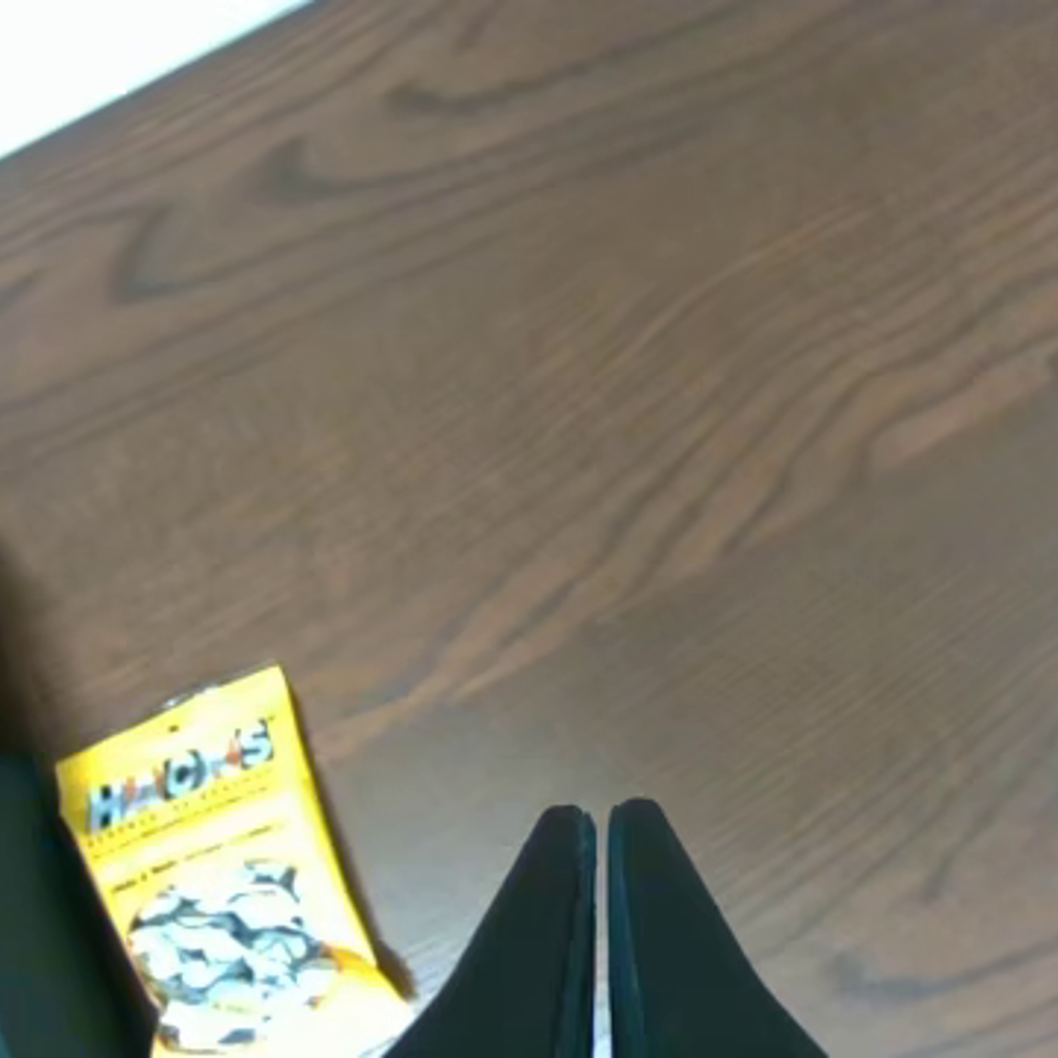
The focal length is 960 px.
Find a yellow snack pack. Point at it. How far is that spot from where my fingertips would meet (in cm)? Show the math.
Where the fingertips would meet: pixel (586, 874), depth ≈ 9.5 cm
Yellow snack pack: pixel (189, 794), depth ≈ 42.3 cm
Forward = object depth - fingertip depth = 42.3 - 9.5 = 32.8 cm
Right of the fingertips ≈ -17.7 cm
Down from the fingertips ≈ 8.6 cm
Distance = √(forward² + right² + down²) = √(32.8² + (-17.7)² + 8.6²) = 38.3 cm
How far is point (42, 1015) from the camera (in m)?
0.374
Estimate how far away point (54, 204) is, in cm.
47.9
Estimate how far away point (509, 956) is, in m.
0.063
